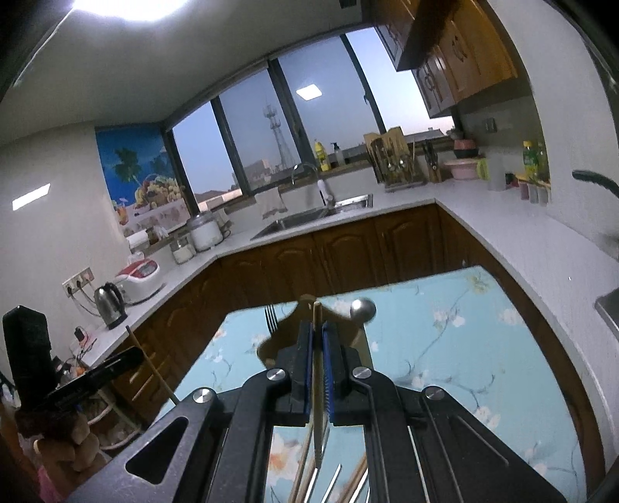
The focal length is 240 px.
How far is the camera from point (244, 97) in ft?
5.657

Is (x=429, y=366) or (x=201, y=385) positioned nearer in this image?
(x=429, y=366)

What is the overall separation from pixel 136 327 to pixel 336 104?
205.6cm

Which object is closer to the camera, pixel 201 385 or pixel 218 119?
pixel 201 385

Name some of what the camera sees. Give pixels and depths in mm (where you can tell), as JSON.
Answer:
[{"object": "wooden utensil holder", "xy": [306, 306], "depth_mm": 333}, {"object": "spoon", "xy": [364, 308], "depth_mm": 310}, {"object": "fork", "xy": [271, 319]}]

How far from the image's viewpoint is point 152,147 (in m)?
1.775

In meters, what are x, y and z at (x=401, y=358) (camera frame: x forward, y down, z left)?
(0.386, 0.168, -0.157)

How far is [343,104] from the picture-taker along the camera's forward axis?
160.8 cm

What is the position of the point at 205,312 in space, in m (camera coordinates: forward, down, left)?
(1.389, 0.299, 0.697)

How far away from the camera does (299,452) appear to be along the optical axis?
0.911ft

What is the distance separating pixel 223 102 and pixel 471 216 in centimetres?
226.8

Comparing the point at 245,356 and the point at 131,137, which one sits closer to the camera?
the point at 245,356

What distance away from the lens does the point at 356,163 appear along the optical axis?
1.624 meters

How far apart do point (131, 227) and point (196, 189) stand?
34.41 inches

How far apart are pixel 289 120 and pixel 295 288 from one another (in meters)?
1.402

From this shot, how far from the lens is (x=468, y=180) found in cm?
122.1

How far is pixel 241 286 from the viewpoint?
1646 mm

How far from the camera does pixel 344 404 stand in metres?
0.066
